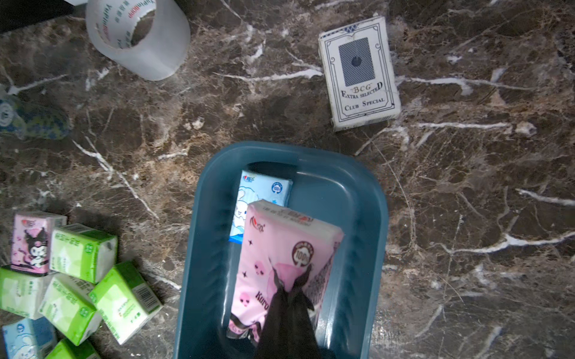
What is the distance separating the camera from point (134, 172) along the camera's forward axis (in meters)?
0.27

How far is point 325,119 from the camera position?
0.753 ft

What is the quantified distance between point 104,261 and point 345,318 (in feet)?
0.98

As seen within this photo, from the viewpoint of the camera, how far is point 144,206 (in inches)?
10.58

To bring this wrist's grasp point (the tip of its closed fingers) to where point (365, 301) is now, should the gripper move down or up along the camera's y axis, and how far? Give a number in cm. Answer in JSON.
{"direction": "down", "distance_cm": 4.1}

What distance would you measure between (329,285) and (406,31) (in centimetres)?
27.1

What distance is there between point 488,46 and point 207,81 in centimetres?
30.6

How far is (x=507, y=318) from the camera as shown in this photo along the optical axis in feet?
0.66

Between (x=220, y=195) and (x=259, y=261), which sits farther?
(x=220, y=195)

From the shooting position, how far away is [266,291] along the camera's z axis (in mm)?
101

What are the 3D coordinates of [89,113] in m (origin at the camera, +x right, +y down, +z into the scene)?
(-0.272, -0.092, 0.282)

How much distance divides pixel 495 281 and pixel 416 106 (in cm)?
18.4

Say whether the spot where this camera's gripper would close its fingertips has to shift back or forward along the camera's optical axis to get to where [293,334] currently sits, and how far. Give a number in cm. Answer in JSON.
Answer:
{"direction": "back", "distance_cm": 2.8}

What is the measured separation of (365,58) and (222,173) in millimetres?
179

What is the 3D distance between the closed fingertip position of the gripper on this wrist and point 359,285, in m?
0.12

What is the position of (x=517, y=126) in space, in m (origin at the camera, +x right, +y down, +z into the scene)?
(0.231, -0.054, 0.200)

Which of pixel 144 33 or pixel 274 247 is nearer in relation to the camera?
pixel 274 247

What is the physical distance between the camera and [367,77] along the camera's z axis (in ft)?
0.66

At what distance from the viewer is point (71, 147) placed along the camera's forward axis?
287 mm

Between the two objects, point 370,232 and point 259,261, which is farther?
point 370,232

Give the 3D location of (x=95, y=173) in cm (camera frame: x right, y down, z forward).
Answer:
(-26.3, -1.3, 28.1)

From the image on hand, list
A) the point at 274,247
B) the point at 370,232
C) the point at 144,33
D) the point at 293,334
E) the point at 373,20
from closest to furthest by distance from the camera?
the point at 293,334
the point at 274,247
the point at 370,232
the point at 373,20
the point at 144,33

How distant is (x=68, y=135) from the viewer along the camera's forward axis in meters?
0.29

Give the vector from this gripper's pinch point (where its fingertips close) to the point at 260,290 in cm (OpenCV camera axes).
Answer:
(-1.3, 0.0, 0.8)

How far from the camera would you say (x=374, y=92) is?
20.1 centimetres

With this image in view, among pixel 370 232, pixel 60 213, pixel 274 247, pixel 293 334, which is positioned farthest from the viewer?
pixel 60 213
